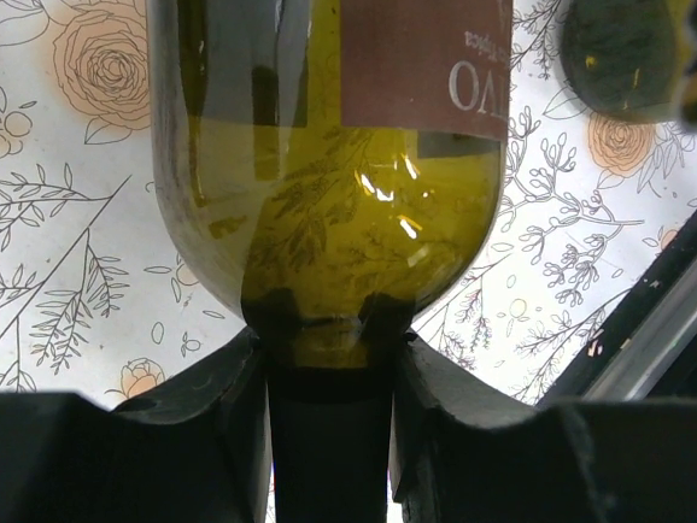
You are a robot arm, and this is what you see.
what's the real distance the spot at pixel (386, 260) to the spot at pixel (69, 270) 13.2 centimetres
Does the spot at pixel (23, 424) fall at a range of less than 5.4 centimetres from the camera? Yes or no? yes
Where along the depth axis is the spot at pixel (69, 270), counting from the camera? 16.6 centimetres
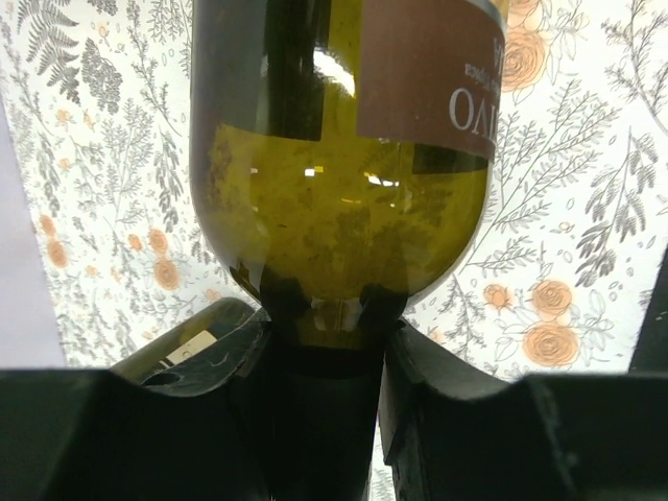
what's the real distance the spot at pixel (18, 139) to the spot at pixel (496, 213) 58.0 centimetres
Does the spot at pixel (357, 456) fall at a range of less than 20 centimetres from the camera? Yes or no? yes
Where along the depth axis is the spot at pixel (370, 95), counting from the camera? 7.5 centimetres
